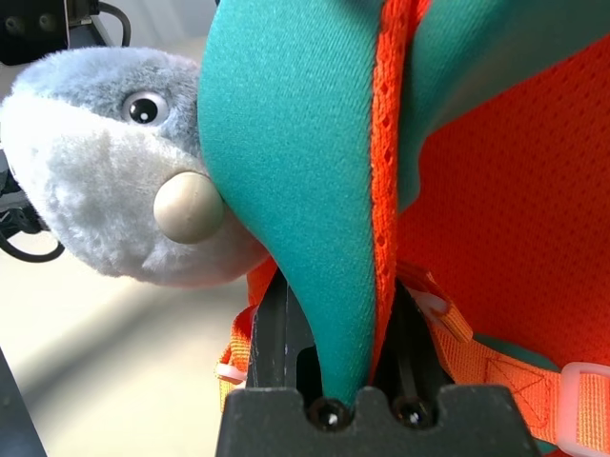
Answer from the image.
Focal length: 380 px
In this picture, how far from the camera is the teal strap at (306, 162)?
about 2.8in
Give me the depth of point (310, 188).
about 2.8in
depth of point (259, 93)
about 2.9in
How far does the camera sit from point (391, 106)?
about 2.5in
